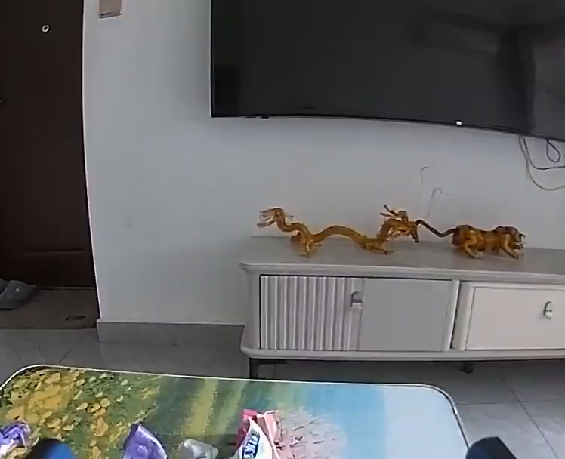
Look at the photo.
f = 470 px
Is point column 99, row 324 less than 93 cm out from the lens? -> No
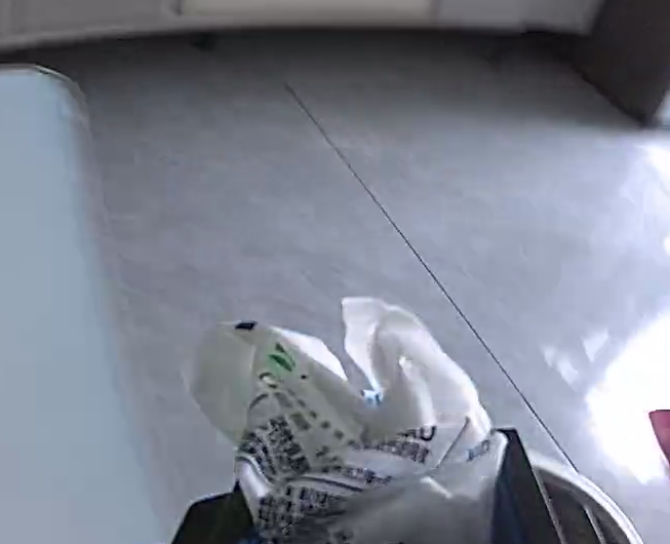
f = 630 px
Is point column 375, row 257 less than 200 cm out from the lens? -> Yes
